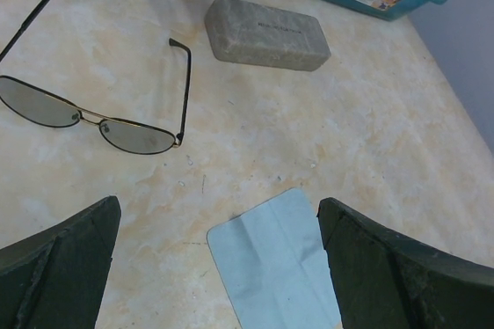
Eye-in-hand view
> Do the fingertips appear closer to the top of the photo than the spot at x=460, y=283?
yes
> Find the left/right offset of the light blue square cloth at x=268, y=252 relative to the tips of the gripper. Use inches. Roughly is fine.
right by 2 in
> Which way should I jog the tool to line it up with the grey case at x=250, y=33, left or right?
right
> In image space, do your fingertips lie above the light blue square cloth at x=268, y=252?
yes
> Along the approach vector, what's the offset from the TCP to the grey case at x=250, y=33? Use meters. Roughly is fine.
0.27 m
